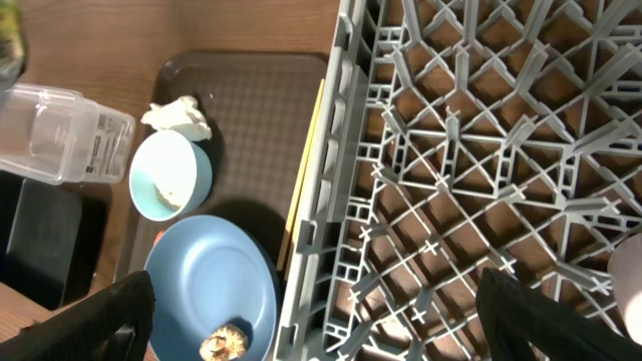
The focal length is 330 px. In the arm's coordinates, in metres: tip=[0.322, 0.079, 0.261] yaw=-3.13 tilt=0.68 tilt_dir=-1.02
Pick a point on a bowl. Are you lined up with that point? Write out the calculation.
Bowl: at (171, 163)
Going straight down, the gripper lands at: (416, 245)
Offset right in the picture ≈ -0.328 m
Offset up in the picture ≈ 0.104 m
Picture right, in the arm's axes = (cos(yaw), sin(yaw)) = (cos(-3.13), sin(-3.13)) = (-1.000, -0.012)
Picture up, in the arm's axes = (-sin(yaw), cos(yaw)) = (0.012, -1.000)
Move = offset right · picture right + offset up · picture up = -0.328 · (-1.000, -0.012) + 0.104 · (0.012, -1.000) = (0.329, -0.100) m
Target = tip + move = (0.322, 0.079) + (0.329, -0.100) = (0.651, -0.021) m
Distance to move = √(0.329² + (-0.100)²) = 0.344 m
Lined up (within 0.02 m)? 0.344 ≥ 0.02, so no
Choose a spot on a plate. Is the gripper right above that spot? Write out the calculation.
Plate: at (208, 269)
Going straight down, the gripper lands at: (416, 245)
Offset right in the picture ≈ -0.267 m
Offset up in the picture ≈ -0.039 m
Picture right, in the arm's axes = (cos(yaw), sin(yaw)) = (cos(-3.13), sin(-3.13)) = (-1.000, -0.012)
Picture up, in the arm's axes = (-sin(yaw), cos(yaw)) = (0.012, -1.000)
Move = offset right · picture right + offset up · picture up = -0.267 · (-1.000, -0.012) + (-0.039) · (0.012, -1.000) = (0.267, 0.042) m
Target = tip + move = (0.322, 0.079) + (0.267, 0.042) = (0.589, 0.121) m
Distance to move = √(0.267² + 0.042²) = 0.270 m
Lined up (within 0.02 m)? 0.270 ≥ 0.02, so no
